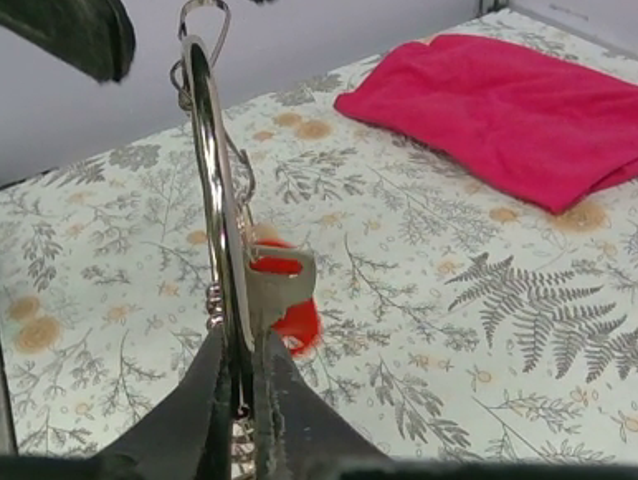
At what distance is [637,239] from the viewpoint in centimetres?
52.2

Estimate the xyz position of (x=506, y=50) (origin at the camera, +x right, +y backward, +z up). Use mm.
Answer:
(202, -735, 206)

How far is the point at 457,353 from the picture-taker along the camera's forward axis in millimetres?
452

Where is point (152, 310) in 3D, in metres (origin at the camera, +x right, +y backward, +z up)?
(-0.135, -0.514, -0.057)

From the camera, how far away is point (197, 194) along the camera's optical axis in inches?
24.95

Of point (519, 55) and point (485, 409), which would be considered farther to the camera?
point (519, 55)

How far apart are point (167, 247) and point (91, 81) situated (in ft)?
0.939

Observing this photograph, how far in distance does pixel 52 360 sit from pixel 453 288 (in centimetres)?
31.4

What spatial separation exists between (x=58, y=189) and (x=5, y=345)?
0.722 ft

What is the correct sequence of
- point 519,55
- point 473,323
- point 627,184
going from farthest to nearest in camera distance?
point 519,55
point 627,184
point 473,323

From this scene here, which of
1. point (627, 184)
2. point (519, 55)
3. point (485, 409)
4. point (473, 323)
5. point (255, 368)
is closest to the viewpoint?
point (255, 368)

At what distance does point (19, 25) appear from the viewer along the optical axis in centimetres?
11.6

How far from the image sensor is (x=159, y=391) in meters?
0.450

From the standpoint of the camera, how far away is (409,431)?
0.408 metres

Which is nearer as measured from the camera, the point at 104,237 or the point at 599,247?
the point at 599,247

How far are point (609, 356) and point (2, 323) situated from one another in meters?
0.462

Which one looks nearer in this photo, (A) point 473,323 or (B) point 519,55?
(A) point 473,323

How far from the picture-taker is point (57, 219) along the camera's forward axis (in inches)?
24.72

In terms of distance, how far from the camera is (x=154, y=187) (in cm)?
65.0

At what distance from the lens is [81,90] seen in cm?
73.9

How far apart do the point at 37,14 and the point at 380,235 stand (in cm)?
45.8

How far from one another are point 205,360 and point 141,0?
0.689 m

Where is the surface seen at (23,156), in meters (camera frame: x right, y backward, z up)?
(-0.356, -0.750, 0.101)
